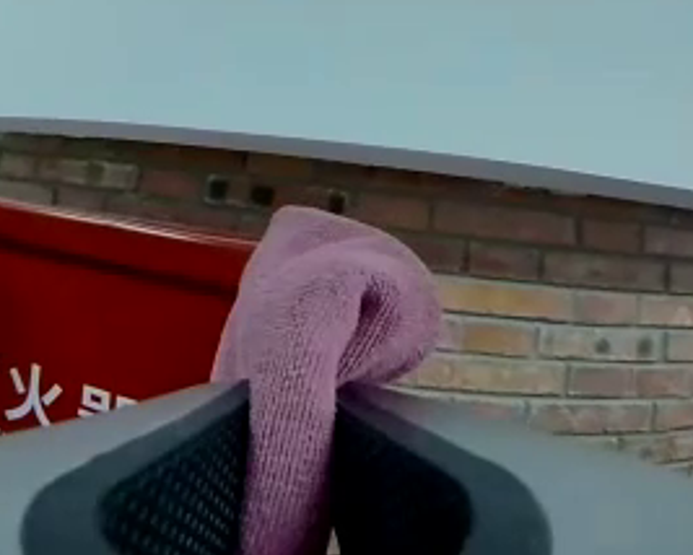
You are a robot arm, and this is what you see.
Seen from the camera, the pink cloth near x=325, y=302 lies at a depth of 10.2 cm.
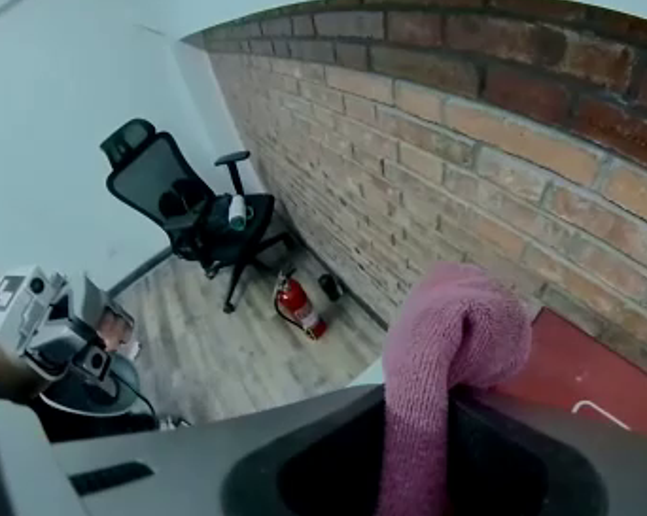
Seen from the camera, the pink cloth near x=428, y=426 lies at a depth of 8.0 cm.
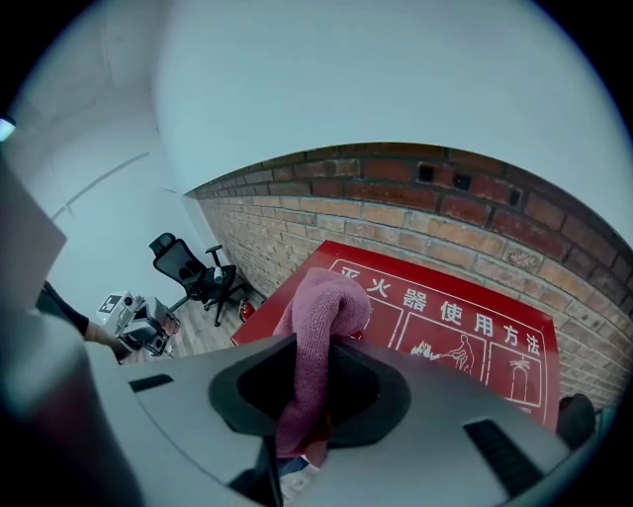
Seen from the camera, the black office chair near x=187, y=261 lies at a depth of 139.3 cm.
